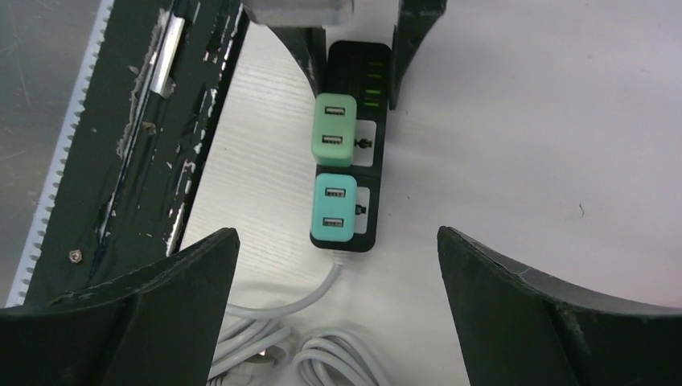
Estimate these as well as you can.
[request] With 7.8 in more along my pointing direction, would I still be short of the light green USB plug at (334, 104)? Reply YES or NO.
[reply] NO
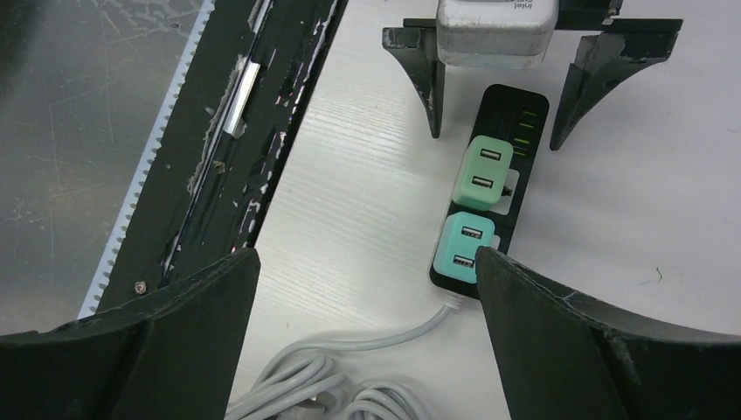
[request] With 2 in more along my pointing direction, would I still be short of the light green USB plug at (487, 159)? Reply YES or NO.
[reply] YES
